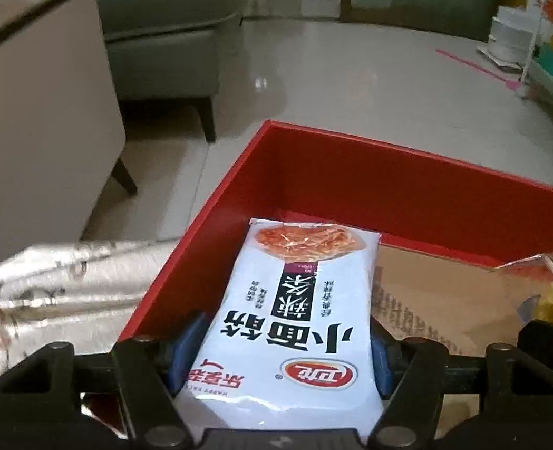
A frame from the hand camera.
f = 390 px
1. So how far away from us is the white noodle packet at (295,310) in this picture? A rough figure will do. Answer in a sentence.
The estimated depth of the white noodle packet at (295,310) from the camera is 133 mm.
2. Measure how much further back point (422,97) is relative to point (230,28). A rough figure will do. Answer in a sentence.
Point (422,97) is farther from the camera than point (230,28) by 311 mm.
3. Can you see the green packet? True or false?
false
